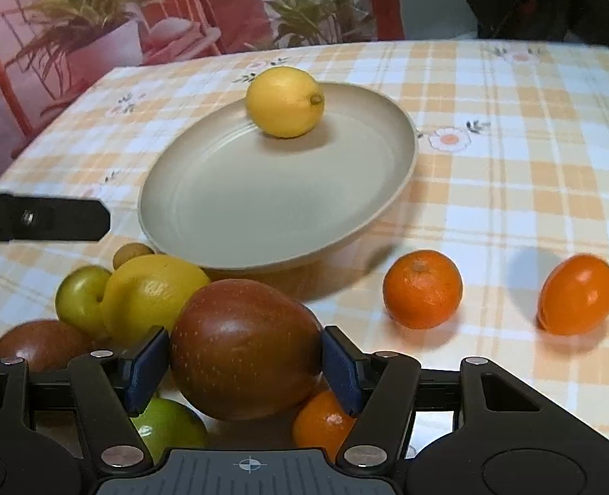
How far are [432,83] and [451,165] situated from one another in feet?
0.386

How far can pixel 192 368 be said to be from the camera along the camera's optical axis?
4.62 inches

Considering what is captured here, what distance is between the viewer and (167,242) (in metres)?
0.251

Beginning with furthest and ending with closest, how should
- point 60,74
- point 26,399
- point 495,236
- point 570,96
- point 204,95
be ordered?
point 60,74 > point 204,95 > point 570,96 > point 495,236 > point 26,399

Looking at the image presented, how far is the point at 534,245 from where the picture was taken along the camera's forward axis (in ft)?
0.680

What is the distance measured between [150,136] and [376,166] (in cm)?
24.7

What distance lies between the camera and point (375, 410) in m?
0.075

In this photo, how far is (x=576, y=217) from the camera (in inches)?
8.27

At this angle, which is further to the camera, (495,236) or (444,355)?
(495,236)

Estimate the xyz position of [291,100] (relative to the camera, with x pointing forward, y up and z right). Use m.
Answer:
(0.281, 0.104, -0.007)

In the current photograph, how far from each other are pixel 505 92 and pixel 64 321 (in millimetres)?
368

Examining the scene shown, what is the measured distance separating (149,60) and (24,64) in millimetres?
235

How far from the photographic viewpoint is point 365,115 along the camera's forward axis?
0.989 feet

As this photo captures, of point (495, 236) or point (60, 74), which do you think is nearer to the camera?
point (495, 236)

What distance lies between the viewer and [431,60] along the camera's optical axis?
36.7 cm

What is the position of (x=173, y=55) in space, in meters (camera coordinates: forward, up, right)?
(0.695, 0.367, -0.240)

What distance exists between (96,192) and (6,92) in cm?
42.4

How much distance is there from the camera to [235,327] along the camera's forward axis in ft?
0.388

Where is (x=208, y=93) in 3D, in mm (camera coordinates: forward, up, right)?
(429, 172, -104)

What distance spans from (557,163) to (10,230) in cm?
31.0

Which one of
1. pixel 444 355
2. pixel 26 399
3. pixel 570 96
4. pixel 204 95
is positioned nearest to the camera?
pixel 26 399

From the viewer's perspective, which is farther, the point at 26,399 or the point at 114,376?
the point at 114,376

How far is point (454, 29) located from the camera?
4.503ft
